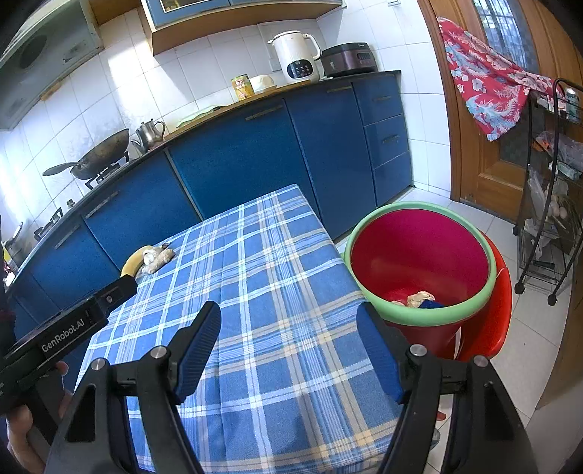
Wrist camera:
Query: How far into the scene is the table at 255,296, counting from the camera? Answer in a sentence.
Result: I'd say 12.1 inches.
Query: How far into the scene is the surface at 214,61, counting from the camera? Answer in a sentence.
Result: I'd say 37.8 inches.
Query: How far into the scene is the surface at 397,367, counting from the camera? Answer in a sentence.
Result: I'd say 2.5 inches.
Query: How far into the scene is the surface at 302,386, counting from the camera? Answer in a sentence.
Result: I'd say 7.4 inches.
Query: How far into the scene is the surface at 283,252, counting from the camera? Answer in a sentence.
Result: I'd say 14.4 inches.
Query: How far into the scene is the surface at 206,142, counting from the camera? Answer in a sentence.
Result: I'd say 27.3 inches.
